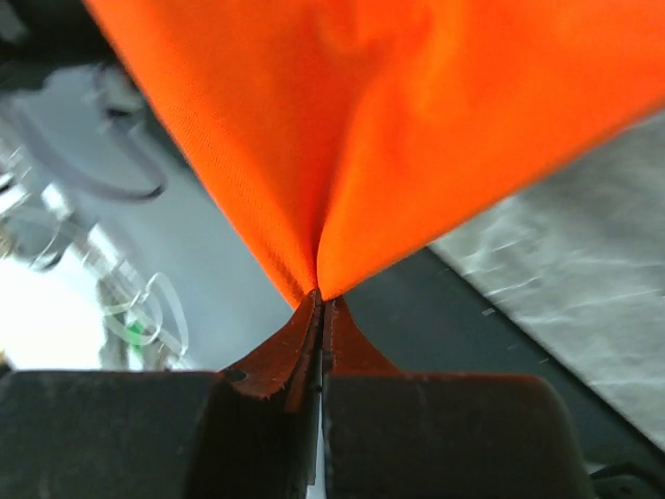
Q: If I'm looking through this camera, how far away is the point at [27, 194] (inches)? Reply in plain English.
A: 32 inches, roughly.
Q: Which is at a greater distance from the camera, the point at [375, 365] or the point at [116, 291]? Reply in plain English.
A: The point at [116, 291], by depth.
Q: Compute the norm of the vector from the point at [116, 291] to the point at [14, 312]. Answer in inches. Reply in plain English.
A: Estimated: 37 inches.
